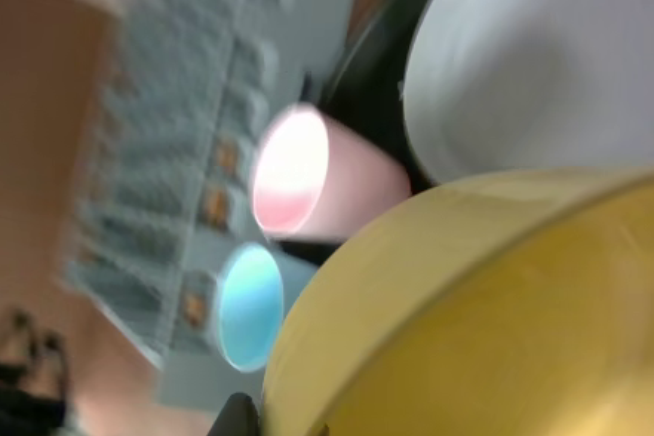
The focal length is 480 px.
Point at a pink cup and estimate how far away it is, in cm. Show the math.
Position in the image: (328, 183)
Endpoints: (287, 238), (356, 135)
Apparent span = √((356 - 287)² + (238 - 135)²) = 124 px
Real span ≈ 7.3 cm
Distance = focal length × real span / apparent span = 480 × 7.3 / 124 = 28.3 cm
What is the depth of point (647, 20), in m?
0.217
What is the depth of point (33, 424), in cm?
42.2
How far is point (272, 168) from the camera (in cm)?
32.1
